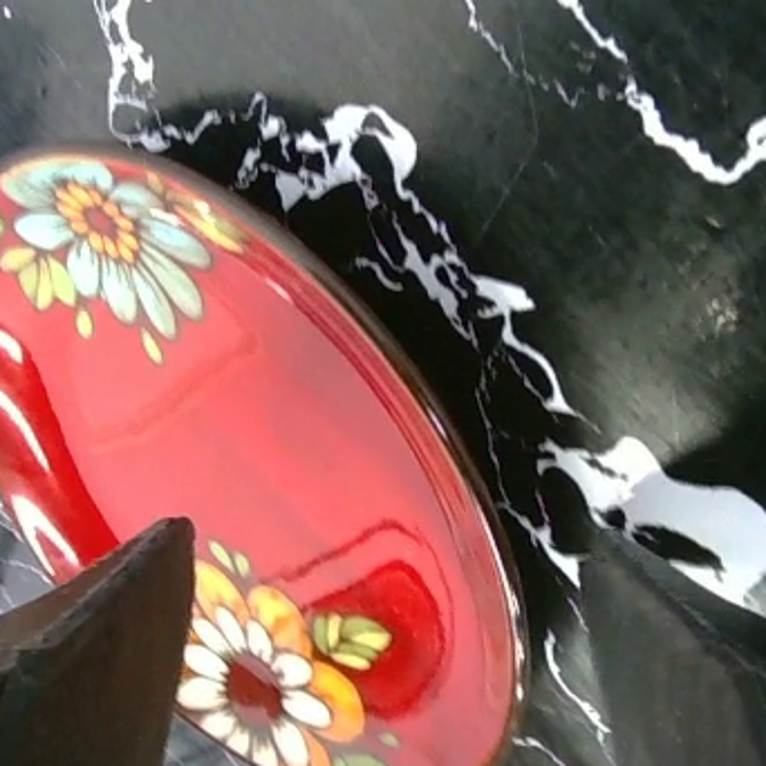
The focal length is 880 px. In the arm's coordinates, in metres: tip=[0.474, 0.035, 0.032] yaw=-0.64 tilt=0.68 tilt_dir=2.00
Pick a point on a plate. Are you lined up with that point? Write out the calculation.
Plate: pixel (162, 357)
Spot straight below the gripper: (417, 514)
Offset right in the picture ~ -0.065 m
Offset up in the picture ~ 0.013 m
Picture right, in the arm's axes = (cos(yaw), sin(yaw)) = (cos(-0.64), sin(-0.64)) = (0.802, -0.597)
Picture up, in the arm's axes = (-sin(yaw), cos(yaw)) = (0.597, 0.802)
Move = offset right * picture right + offset up * picture up = -0.065 * (0.802, -0.597) + 0.013 * (0.597, 0.802) = (-0.044, 0.049) m
Target = tip + move = (0.474, 0.035) + (-0.044, 0.049) = (0.430, 0.084) m
Length of the move = sqrt((-0.044)**2 + 0.049**2) = 0.066 m
Lined up (within 0.02 m)? 0.066 >= 0.02, so no
